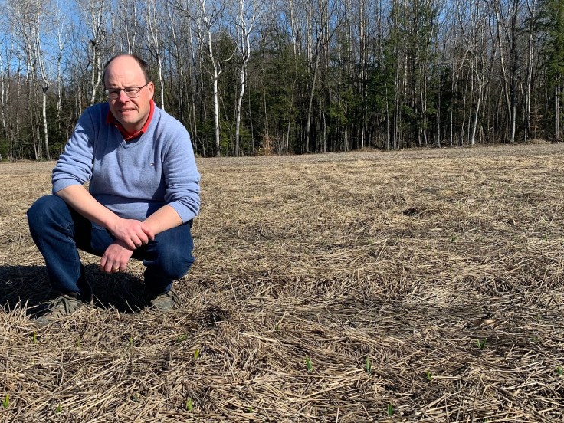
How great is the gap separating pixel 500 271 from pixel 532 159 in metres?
8.07

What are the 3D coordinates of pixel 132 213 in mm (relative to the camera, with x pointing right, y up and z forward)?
(-679, -9, 2164)

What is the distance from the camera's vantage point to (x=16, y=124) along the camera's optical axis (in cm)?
3421

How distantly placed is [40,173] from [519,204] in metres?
10.7

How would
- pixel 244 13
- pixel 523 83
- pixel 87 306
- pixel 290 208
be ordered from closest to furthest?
1. pixel 87 306
2. pixel 290 208
3. pixel 244 13
4. pixel 523 83

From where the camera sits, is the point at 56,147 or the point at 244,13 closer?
the point at 244,13

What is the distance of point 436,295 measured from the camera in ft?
8.08

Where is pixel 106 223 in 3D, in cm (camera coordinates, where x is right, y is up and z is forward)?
(-73, -5, 196)

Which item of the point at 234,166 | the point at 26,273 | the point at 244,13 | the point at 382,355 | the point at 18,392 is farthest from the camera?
the point at 244,13

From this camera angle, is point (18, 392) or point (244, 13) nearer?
point (18, 392)

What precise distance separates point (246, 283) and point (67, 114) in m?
34.6

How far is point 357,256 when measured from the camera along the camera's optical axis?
3151 mm

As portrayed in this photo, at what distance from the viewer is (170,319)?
2113 mm

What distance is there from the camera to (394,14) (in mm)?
27867

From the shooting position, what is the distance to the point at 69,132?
32323 mm

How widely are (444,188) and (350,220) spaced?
7.19ft

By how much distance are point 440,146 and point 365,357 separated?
23900mm

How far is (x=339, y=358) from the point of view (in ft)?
5.79

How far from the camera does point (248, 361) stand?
1710 mm

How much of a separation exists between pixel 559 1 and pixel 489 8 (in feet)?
13.3

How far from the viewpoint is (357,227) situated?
4040 millimetres

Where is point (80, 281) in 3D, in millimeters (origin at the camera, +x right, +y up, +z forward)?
(-948, -329, 2216)

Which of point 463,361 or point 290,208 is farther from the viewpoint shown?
point 290,208
